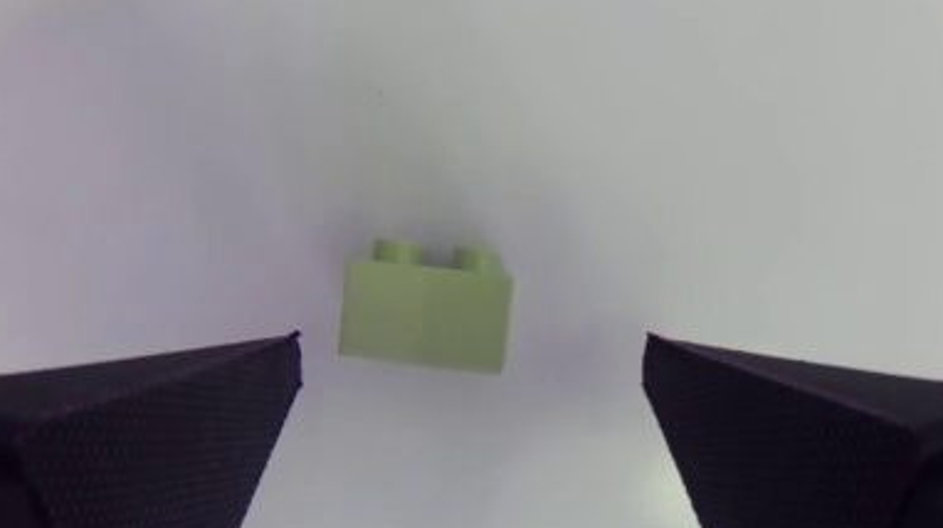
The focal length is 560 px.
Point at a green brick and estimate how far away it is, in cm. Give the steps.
Position in the image: (428, 312)
Endpoints: (343, 296), (510, 312)
Size in pixels = √((510 - 343)² + (312 - 296)²) = 168 px
Physical size ≈ 3.0 cm
Distance from the camera = focal length · physical size / size in pixels = 560 · 3.0 / 168 = 10.0 cm
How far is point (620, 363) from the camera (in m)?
0.130
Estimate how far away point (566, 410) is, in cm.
12.9
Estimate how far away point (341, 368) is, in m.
0.131
